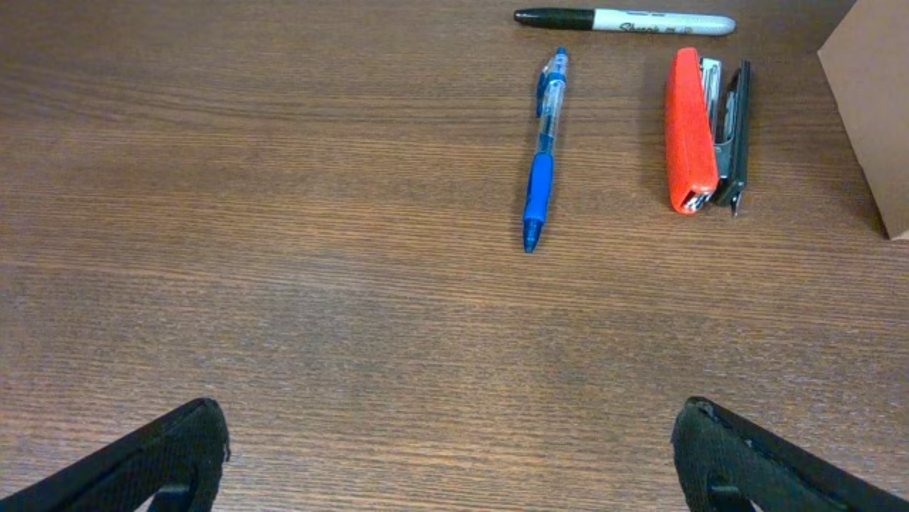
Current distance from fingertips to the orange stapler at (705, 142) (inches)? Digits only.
8
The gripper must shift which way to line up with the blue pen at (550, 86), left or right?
right
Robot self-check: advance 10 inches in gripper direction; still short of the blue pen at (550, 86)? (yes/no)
No.
